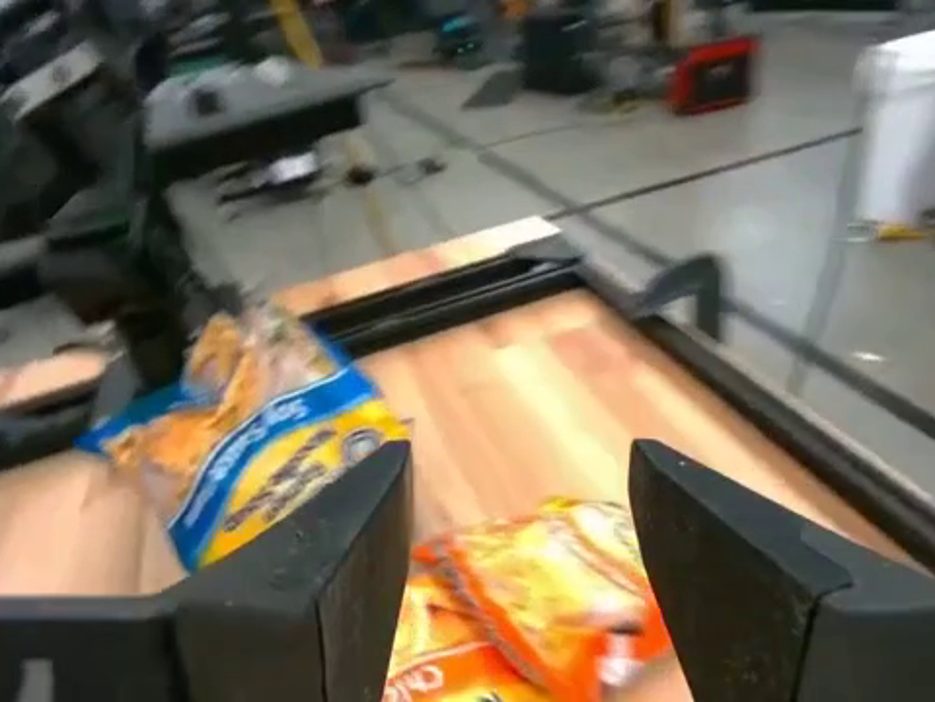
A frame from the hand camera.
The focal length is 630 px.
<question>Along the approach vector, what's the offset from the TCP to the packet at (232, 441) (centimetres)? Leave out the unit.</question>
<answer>17.2</answer>
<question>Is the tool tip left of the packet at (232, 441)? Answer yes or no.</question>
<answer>No</answer>
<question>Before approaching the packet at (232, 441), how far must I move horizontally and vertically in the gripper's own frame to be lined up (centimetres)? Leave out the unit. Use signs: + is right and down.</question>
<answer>-12.5, 9.0</answer>
